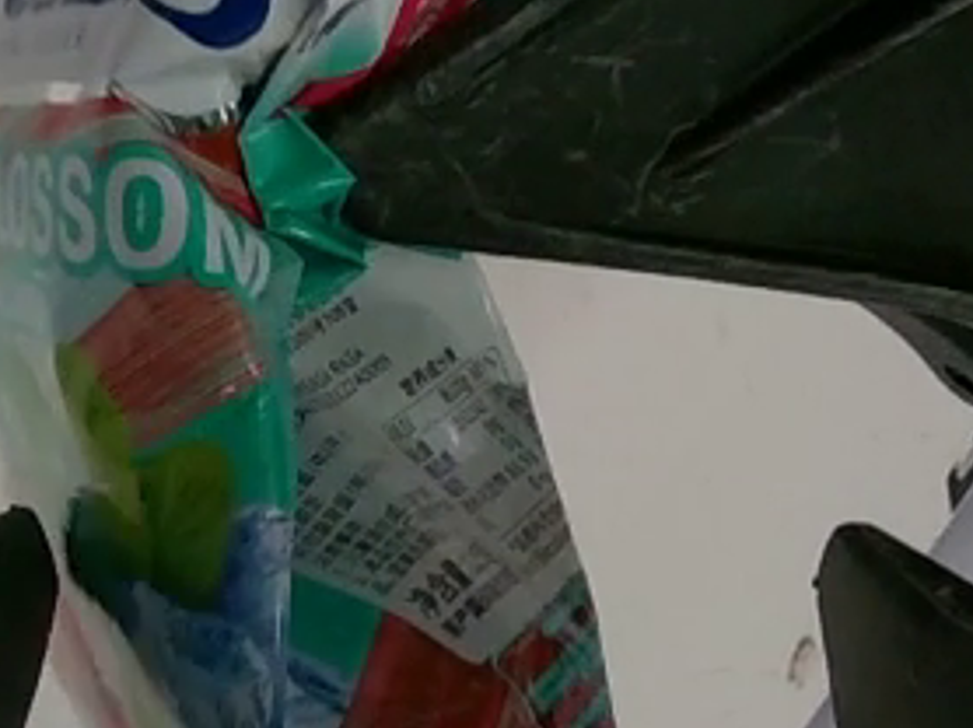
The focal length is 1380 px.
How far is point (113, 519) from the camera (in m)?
0.130
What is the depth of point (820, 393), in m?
0.661
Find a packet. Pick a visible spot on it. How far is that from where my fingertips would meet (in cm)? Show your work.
Where the fingertips would meet: at (429, 544), depth ≈ 14.9 cm
Packet: at (327, 652), depth ≈ 12.4 cm
Ahead = object depth − fingertip depth = 12.4 − 14.9 = -2.5 cm
Right of the fingertips ≈ -0.8 cm
Down from the fingertips ≈ 0.7 cm
Total distance = √(ahead² + right² + down²) = √((-2.5)² + (-0.8)² + 0.7²) = 2.7 cm
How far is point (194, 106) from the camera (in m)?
0.120
